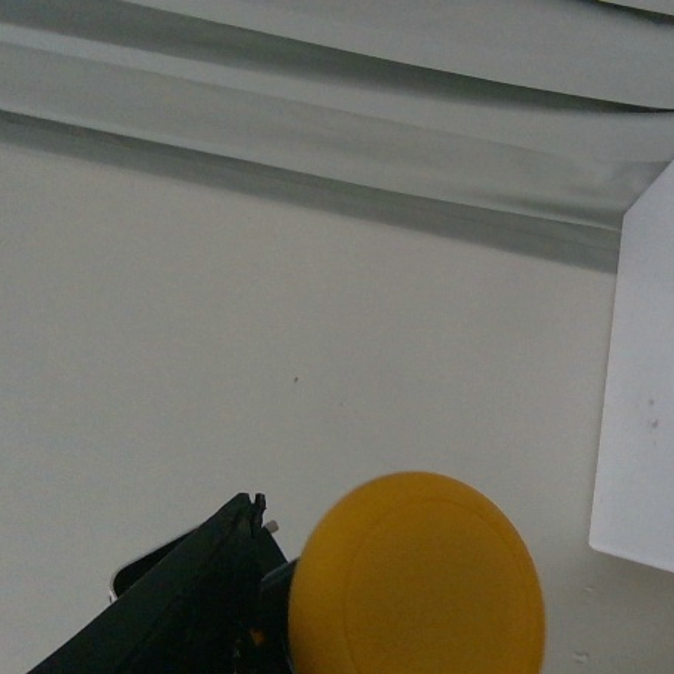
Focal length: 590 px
<question>Does the yellow button at (417, 609) lie closer than 6.3 centimetres to the tips of the claw? True or false?</question>
<answer>true</answer>
